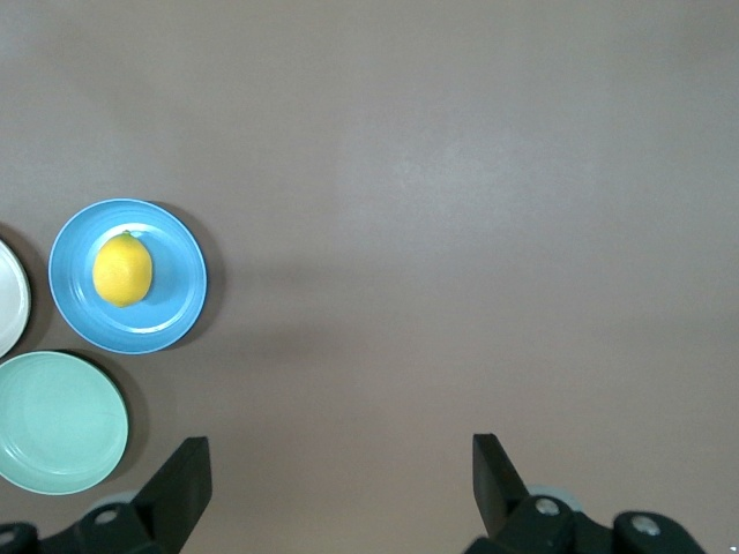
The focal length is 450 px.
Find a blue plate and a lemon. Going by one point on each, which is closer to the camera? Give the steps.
Blue plate: pixel (144, 328), depth: about 57.7 cm
Lemon: pixel (121, 270), depth: about 51.3 cm
Compare the depths: 51.3 < 57.7
Closer to the camera: lemon
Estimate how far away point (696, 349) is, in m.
0.594
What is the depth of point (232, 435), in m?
0.608
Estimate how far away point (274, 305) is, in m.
0.586
